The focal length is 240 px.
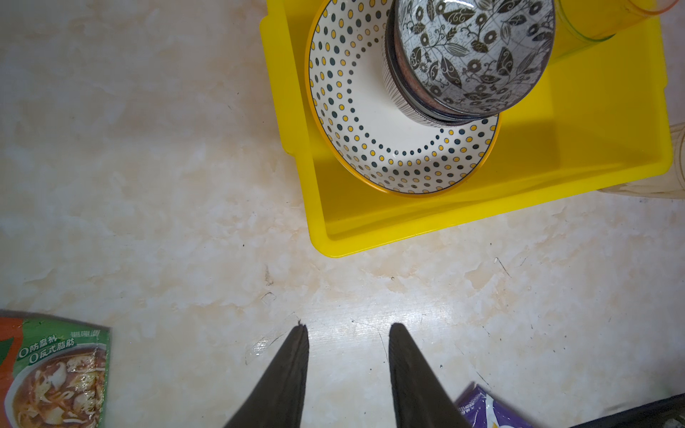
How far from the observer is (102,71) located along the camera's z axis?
0.23 m

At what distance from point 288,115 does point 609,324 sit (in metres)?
0.52

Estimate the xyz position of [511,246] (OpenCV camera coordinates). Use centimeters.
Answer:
(21.9, 5.2, 31.9)

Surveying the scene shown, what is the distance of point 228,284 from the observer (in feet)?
0.83

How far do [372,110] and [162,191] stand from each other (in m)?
0.23

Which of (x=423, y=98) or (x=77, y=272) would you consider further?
(x=77, y=272)

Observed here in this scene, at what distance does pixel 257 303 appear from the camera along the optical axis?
0.26 meters

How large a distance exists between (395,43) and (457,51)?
0.07 m

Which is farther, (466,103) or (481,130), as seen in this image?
(481,130)

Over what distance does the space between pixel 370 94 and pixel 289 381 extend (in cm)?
23.5

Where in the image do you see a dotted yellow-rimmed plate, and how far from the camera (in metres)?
(351, 122), 0.239 metres

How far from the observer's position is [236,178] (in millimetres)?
255

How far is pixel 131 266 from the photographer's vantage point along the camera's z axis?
0.778 ft

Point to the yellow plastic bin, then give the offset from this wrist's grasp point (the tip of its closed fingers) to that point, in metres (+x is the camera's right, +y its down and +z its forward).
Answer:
[318, 207], offset (-0.019, -0.049, 0.082)

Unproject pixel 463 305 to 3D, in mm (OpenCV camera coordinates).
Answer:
(150, 121, 307)

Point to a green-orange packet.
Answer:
(55,370)

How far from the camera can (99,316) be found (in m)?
0.23

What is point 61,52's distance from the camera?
8.86 inches

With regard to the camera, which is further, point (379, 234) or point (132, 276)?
point (132, 276)

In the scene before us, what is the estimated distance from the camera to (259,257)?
0.852 ft
